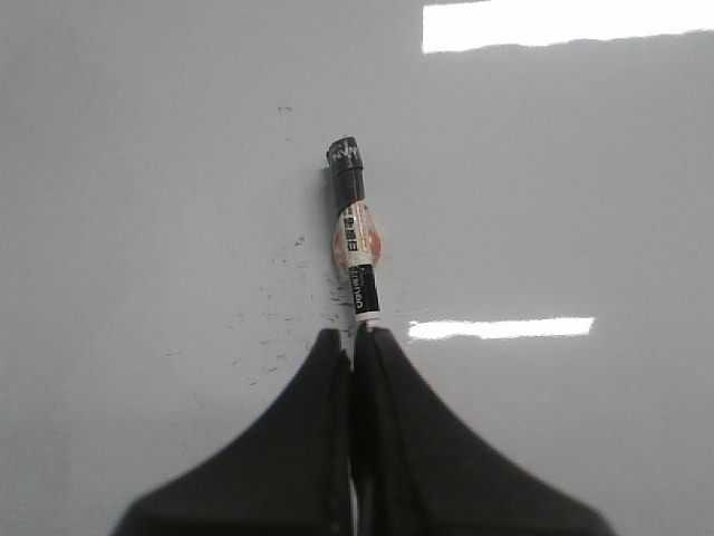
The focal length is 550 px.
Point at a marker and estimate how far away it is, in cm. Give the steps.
Pixel: (355, 245)
Endpoints: (350, 137), (361, 321)
Size in the image = √((361 - 350)² + (321 - 137)²) = 184 px
Actual size ≈ 10.7 cm
Distance from the camera = focal length · actual size / size in the image = 550 · 10.7 / 184 = 32.0 cm
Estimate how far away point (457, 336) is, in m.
0.33
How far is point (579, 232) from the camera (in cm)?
34.6
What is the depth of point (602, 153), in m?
0.36
